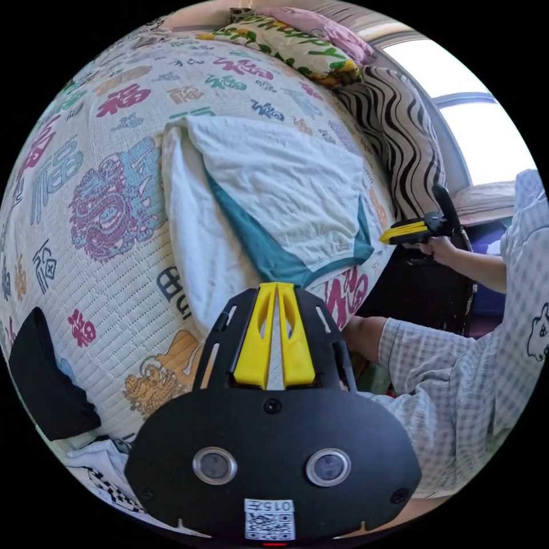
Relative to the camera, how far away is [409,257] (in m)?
0.703

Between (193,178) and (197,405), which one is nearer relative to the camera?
(197,405)

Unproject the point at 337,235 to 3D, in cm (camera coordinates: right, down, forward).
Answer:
(14.0, -10.4, 35.8)

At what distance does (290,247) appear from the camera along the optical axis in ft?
0.935

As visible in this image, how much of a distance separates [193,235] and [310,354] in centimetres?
20.9

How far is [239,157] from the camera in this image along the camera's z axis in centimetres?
23.4

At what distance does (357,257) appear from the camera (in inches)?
15.49

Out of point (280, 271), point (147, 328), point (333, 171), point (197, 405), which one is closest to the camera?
point (197, 405)

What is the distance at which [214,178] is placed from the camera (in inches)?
8.40

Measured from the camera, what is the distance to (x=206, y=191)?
209 mm

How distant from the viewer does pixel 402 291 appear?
0.737 meters

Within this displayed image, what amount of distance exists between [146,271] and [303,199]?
0.996 ft

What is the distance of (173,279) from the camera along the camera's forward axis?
0.623 ft

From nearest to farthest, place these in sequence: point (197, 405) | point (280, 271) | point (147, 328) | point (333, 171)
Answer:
point (197, 405) < point (147, 328) < point (280, 271) < point (333, 171)

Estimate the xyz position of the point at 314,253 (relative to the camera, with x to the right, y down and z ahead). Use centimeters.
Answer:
(7.4, -5.3, 31.7)

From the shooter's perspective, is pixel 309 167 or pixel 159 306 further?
pixel 309 167

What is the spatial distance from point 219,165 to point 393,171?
87.9 centimetres

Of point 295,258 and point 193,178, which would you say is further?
point 295,258

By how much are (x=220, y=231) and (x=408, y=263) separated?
3.078 feet

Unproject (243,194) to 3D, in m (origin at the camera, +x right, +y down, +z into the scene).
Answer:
(-0.056, -0.139, 0.237)

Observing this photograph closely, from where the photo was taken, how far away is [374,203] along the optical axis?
20.19 inches

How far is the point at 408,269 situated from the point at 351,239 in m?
0.611

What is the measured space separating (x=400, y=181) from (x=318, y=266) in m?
0.744
